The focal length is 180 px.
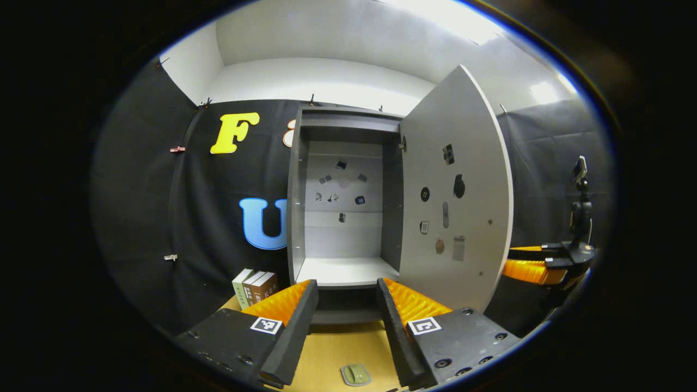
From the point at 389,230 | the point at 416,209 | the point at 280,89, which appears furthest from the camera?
the point at 280,89

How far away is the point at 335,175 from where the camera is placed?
2.664 ft

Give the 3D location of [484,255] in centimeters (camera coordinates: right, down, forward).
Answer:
(24.1, 11.4, 21.9)

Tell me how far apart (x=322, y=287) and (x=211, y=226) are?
0.793m

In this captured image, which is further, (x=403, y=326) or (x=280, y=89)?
(x=280, y=89)

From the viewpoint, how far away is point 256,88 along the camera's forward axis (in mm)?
963

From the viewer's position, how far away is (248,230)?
2.850ft

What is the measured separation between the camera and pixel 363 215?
0.805m

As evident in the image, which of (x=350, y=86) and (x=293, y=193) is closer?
(x=293, y=193)

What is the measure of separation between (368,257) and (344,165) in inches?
20.26

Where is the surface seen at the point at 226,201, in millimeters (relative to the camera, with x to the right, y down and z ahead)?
(-694, 20, 840)

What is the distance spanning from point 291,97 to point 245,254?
1.213 meters

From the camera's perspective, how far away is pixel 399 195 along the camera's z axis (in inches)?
25.12

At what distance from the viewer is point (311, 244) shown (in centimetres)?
76.7

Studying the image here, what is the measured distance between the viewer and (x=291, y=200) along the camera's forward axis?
49.0 cm

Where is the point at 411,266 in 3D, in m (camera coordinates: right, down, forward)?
(0.194, 0.232, 0.460)

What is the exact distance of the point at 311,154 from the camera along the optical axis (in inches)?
31.60

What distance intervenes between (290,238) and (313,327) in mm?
462

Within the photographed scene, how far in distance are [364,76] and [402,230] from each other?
139.6cm

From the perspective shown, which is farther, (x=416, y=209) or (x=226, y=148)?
(x=226, y=148)

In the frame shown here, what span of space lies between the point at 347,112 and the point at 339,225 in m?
0.538

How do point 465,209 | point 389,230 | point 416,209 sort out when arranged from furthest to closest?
point 389,230 → point 416,209 → point 465,209

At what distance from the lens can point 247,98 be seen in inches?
37.19
